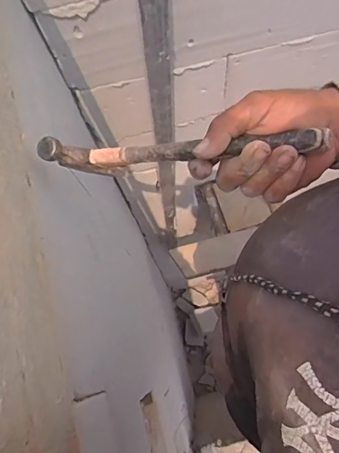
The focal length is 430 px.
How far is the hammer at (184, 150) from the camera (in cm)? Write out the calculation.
Edges: (37, 155), (327, 148)
Actual size parallel to the image plane ≈ 27.5 cm
Size in the image = sqrt((327 - 37)^2 + (155 - 148)^2) = 290 px
Depth = focal length * actual size / size in the image = 430 * 27.5 / 290 = 40.8 cm
